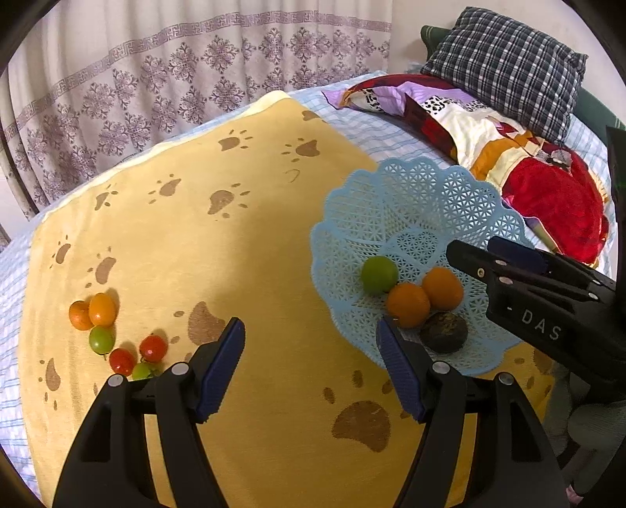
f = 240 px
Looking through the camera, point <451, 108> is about 12.1 inches away.
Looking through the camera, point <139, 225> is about 10.8 inches away.
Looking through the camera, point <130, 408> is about 2.1 inches away.
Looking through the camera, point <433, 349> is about 6.4 inches away.
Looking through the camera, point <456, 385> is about 2.4 inches away.
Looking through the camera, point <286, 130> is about 14.9 inches away.
